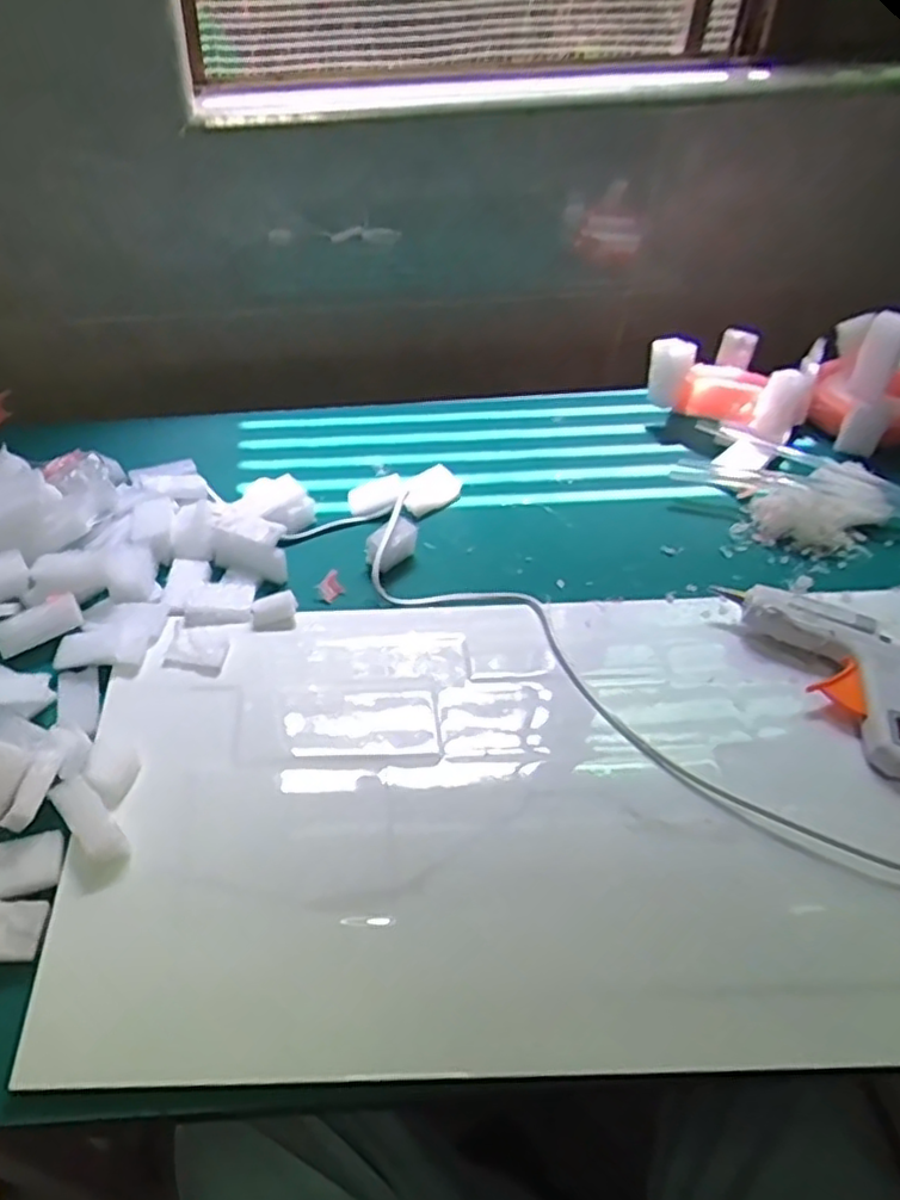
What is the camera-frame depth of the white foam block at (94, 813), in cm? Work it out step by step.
Edges: (65, 778), (118, 861)
Physical size across the view ≈ 5.6 cm
Apparent size = √((118 - 65)² + (861 - 778)²) = 98 px
Focal length ≈ 760 px
Distance from the camera = focal length × physical size / apparent size = 760 × 5.6 / 98 = 43.4 cm
